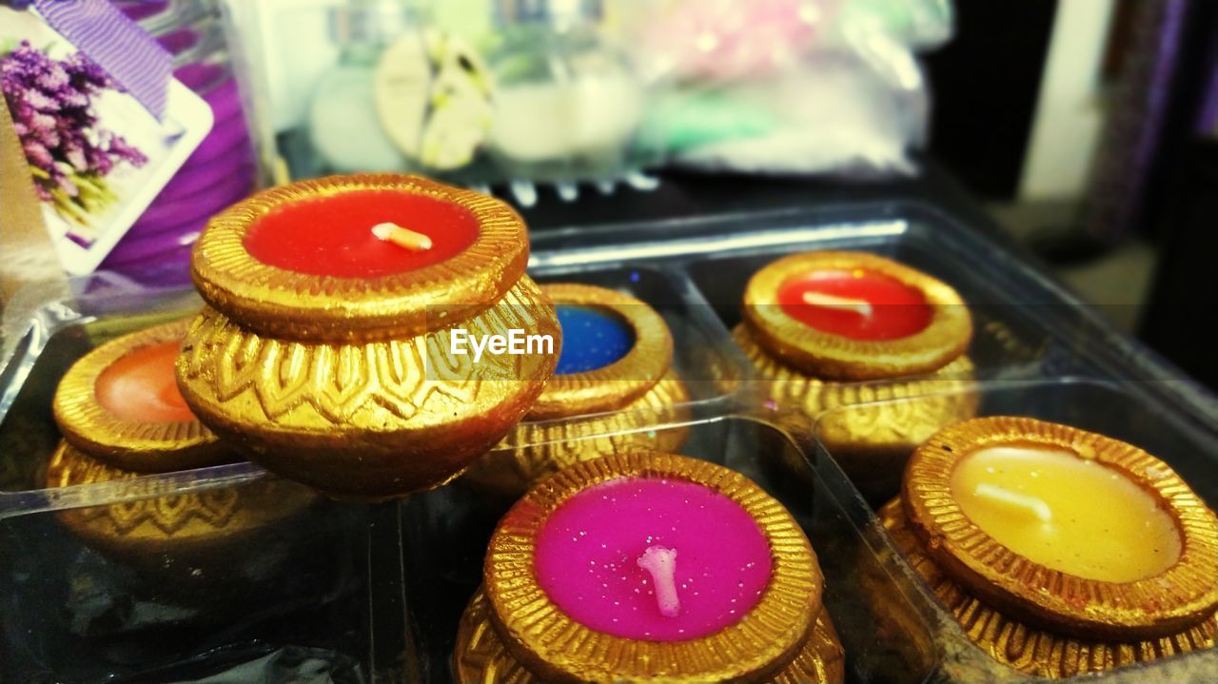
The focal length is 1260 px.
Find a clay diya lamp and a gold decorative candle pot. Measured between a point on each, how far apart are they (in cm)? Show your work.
Clay diya lamp: pixel (648, 580), depth ≈ 19.3 cm
Gold decorative candle pot: pixel (594, 654), depth ≈ 17.8 cm
Difference across the image ≈ 1.1 cm
Depth difference = 19.3 − 17.8 = 1.5 cm
Straight-line distance = √(difference across the image² + depth difference²) = √(1.1² + 1.5²) = 1.9 cm
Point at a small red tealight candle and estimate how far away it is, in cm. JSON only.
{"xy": [853, 318], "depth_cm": 26.8}
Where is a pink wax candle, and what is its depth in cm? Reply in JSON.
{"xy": [653, 560], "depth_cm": 19.4}
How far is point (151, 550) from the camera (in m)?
0.213
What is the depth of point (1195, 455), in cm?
24.6
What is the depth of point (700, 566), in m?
0.196
